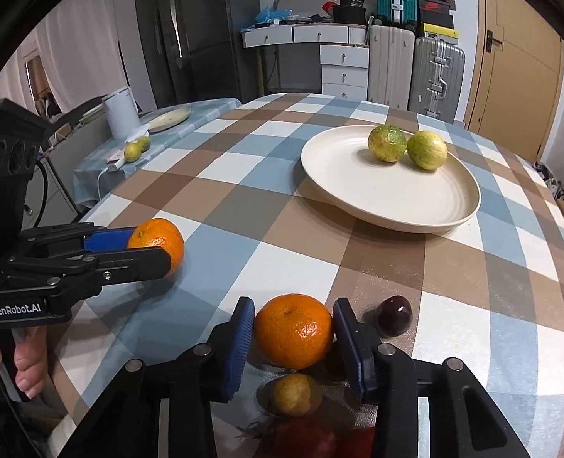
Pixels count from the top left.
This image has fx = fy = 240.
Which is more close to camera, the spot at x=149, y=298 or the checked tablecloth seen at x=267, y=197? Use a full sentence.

Measured from the camera, the closer of the spot at x=149, y=298 and the checked tablecloth seen at x=267, y=197 is the spot at x=149, y=298.

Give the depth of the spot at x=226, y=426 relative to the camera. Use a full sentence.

The camera sees the spot at x=226, y=426 at a depth of 0.096 m.

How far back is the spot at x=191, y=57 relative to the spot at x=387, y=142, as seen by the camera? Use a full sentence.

The depth of the spot at x=191, y=57 minus the depth of the spot at x=387, y=142 comes out to 1.453 m.

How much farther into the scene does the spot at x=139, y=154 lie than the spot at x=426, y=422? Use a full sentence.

Behind the spot at x=426, y=422, at a greater camera distance, sits the spot at x=139, y=154, by 0.499 m.

